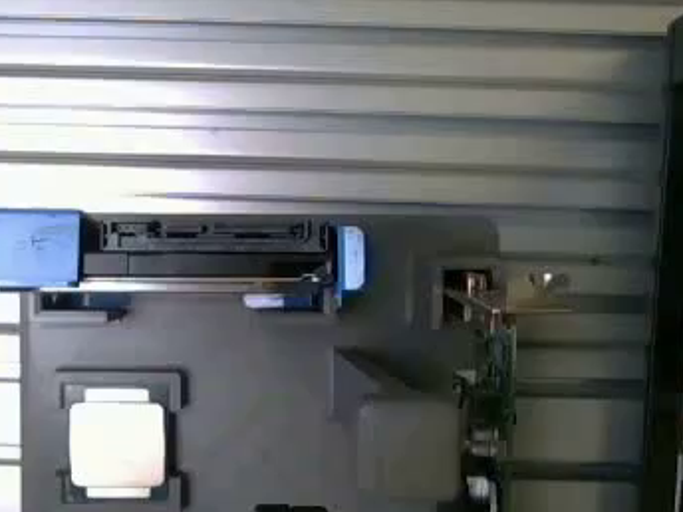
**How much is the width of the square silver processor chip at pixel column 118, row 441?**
Looks like 0.04 meters.

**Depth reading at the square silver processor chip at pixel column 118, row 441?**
0.34 meters or so.

